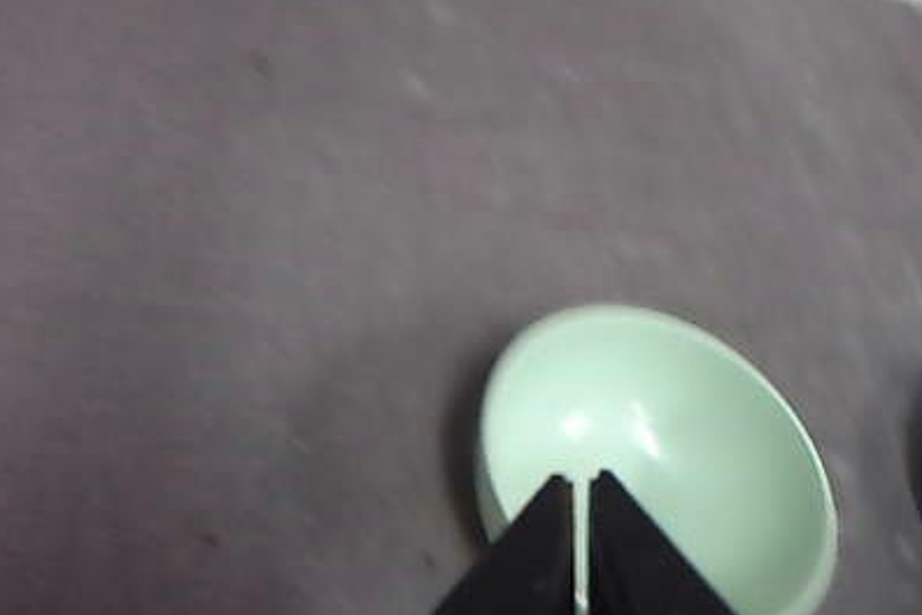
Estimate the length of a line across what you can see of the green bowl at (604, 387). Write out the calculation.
Actual size ≈ 13.9 cm
Edges: (487, 391), (835, 523)
Size in the image = √((835 - 487)² + (523 - 391)²) = 372 px
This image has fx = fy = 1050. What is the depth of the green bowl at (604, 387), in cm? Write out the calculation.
Distance from the camera = focal length × actual size / size in the image = 1050 × 13.9 / 372 = 39.2 cm
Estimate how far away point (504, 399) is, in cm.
36.7
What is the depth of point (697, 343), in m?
0.42
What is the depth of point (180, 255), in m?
0.41
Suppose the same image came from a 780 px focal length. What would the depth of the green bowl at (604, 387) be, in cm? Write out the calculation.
Distance from the camera = focal length × actual size / size in the image = 780 × 13.9 / 372 = 29.1 cm
